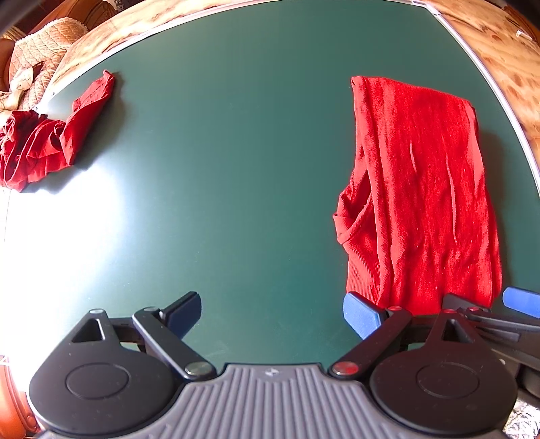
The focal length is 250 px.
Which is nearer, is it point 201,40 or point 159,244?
point 159,244

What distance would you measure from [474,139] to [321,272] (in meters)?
0.198

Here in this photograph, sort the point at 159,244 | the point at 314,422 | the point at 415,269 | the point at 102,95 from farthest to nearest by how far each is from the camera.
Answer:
the point at 102,95 → the point at 159,244 → the point at 415,269 → the point at 314,422

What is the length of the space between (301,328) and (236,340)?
0.183 feet

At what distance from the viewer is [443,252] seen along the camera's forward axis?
16.1 centimetres

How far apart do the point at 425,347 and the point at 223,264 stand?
169mm

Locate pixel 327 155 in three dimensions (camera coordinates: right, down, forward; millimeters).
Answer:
(50, -69, 213)

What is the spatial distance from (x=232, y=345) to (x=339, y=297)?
0.321ft

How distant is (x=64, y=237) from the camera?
231 millimetres

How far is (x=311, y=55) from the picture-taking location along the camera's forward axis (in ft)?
0.787

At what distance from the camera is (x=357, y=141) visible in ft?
0.633

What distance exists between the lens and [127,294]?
210mm

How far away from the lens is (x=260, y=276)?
200 millimetres

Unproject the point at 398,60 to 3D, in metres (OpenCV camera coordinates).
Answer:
(0.155, -0.213, 0.224)

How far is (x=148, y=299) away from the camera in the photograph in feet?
0.674

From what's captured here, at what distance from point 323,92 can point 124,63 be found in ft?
1.064

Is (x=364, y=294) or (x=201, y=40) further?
(x=201, y=40)

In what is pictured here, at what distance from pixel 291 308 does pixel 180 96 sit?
25.8cm

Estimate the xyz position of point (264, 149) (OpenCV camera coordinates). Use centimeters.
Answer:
(-0.8, -7.7, 22.0)

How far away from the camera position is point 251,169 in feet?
0.712

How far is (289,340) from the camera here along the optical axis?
18.9 cm

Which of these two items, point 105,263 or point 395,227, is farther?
point 105,263

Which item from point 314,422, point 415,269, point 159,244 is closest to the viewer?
point 314,422
